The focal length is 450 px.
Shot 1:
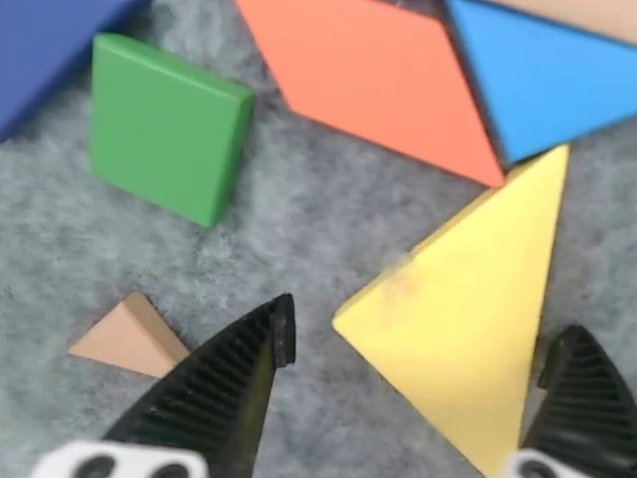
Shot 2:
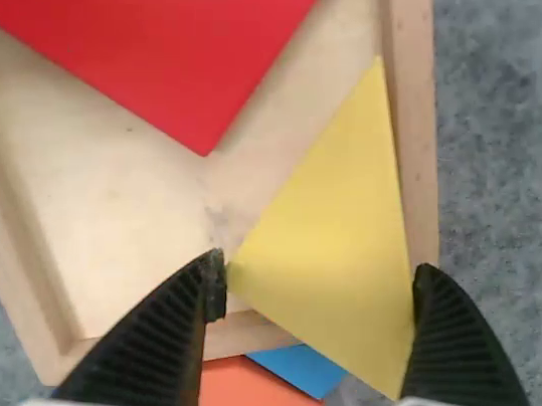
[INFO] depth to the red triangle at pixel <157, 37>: 10.4 centimeters
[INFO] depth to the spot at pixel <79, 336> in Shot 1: 15.6 centimeters
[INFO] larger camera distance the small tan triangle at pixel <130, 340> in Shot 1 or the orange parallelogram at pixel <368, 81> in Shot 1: the small tan triangle
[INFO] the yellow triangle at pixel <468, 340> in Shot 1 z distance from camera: 11.4 centimeters
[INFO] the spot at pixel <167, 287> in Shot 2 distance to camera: 10.5 centimeters
